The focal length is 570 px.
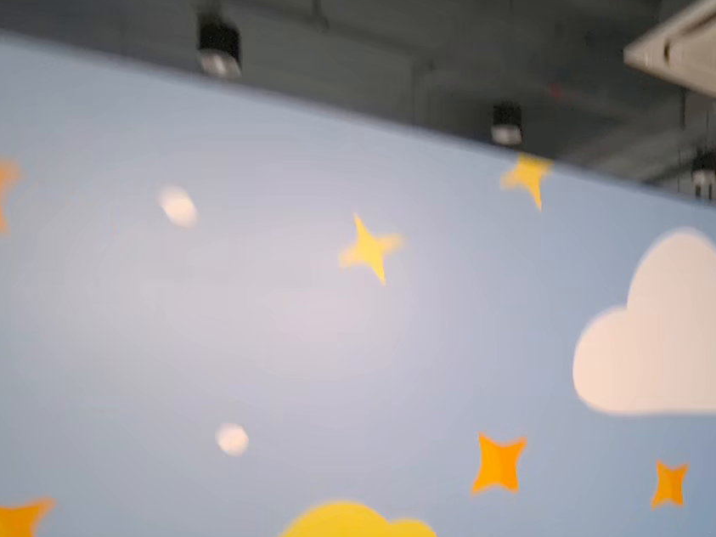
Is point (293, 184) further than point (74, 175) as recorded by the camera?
Yes

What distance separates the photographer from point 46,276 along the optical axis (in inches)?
17.54

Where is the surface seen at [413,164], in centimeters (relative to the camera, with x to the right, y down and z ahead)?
(5.4, -8.4, 54.2)

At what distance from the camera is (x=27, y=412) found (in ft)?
1.408

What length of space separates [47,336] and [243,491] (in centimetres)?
16.5

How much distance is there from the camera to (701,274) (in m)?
0.649

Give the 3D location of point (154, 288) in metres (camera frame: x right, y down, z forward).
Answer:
(-0.141, 0.019, 0.463)

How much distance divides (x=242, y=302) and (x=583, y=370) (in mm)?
348

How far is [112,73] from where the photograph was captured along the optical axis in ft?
1.570

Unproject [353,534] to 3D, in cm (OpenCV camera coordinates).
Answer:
(-0.4, 21.4, 47.7)

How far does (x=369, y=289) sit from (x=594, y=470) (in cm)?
30.9

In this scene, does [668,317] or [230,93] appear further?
[668,317]

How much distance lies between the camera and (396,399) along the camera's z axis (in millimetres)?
507

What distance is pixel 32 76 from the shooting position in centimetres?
46.4

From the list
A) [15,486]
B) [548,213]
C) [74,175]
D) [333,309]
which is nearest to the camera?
[15,486]

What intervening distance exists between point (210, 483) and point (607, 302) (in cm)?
43.0

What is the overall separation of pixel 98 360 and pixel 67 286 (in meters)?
0.050

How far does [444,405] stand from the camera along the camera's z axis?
20.48 inches

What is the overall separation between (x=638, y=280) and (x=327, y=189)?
1.190 feet

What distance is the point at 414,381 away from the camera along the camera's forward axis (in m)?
0.514

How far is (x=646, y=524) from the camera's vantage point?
577 millimetres

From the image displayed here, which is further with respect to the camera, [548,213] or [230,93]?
[548,213]

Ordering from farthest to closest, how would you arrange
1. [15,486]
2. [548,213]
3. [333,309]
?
[548,213], [333,309], [15,486]
